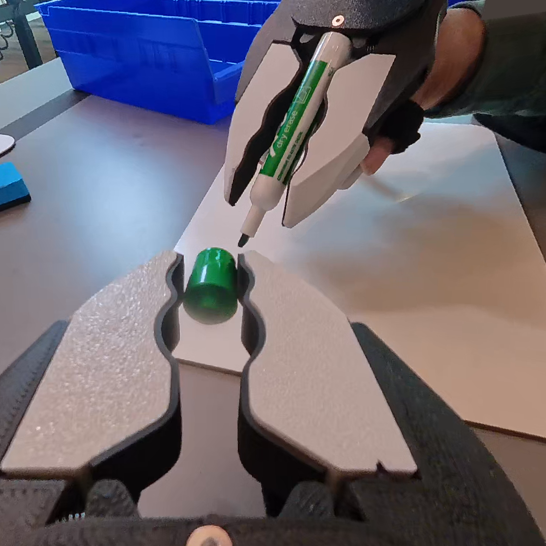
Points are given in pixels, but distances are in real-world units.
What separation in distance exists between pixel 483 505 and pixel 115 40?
511 millimetres

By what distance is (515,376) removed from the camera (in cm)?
20.8

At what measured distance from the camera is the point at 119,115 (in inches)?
18.14

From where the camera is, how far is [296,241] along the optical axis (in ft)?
0.919

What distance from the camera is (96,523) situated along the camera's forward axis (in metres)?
0.048

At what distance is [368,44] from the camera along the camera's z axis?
0.215 metres

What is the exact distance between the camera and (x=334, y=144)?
0.200 meters

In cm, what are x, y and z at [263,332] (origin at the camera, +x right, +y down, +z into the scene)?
(-0.4, 1.4, 9.3)

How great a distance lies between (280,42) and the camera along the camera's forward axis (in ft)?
0.751

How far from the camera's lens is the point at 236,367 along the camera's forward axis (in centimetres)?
20.2

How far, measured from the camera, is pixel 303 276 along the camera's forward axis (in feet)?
0.834

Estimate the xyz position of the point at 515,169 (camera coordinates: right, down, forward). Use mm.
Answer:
(186, -82, 355)

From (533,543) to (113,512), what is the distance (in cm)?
5.9

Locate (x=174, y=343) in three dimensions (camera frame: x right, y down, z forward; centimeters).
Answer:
(-2.9, 2.0, 10.6)
